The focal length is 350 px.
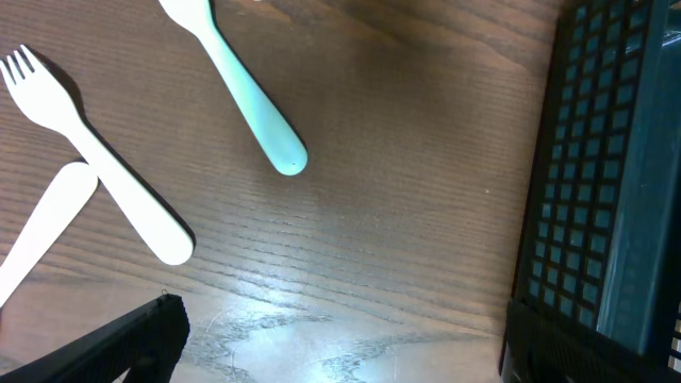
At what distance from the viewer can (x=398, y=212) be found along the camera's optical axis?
22.9 centimetres

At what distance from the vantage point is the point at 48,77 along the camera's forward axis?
0.20 meters

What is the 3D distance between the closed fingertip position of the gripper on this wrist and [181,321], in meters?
0.04

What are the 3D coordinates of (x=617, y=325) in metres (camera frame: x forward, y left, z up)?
(0.238, -0.191, -0.093)

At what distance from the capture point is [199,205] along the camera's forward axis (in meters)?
0.22

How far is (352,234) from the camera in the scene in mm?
227

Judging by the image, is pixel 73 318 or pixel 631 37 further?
pixel 73 318

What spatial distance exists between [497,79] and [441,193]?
0.09 m

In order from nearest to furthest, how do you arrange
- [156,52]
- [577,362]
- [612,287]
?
[577,362]
[612,287]
[156,52]

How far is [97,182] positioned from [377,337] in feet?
0.67

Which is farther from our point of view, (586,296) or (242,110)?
(242,110)

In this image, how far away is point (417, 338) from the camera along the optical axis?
234 millimetres

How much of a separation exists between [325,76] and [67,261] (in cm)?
19.9

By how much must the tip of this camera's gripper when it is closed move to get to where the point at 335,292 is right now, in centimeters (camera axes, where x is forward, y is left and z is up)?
(13.3, 0.4, -3.2)

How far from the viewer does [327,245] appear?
22.6 cm

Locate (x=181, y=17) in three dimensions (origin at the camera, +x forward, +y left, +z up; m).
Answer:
(0.206, 0.098, 0.105)

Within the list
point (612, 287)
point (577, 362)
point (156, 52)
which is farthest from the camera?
point (156, 52)

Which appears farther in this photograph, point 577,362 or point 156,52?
point 156,52

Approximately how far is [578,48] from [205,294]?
0.28 metres

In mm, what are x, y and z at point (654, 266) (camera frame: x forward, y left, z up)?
(238, -217, -52)

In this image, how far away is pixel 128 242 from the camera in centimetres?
21.5

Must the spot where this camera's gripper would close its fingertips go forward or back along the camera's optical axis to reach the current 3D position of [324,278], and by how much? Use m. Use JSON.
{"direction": "forward", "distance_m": 0.132}

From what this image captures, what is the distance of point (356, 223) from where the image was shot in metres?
0.23

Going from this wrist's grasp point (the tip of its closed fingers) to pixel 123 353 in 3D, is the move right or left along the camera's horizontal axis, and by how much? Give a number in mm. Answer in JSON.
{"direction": "left", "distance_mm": 45}

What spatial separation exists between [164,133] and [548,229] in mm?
245

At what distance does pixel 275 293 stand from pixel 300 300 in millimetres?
17

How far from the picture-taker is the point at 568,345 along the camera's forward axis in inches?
2.68
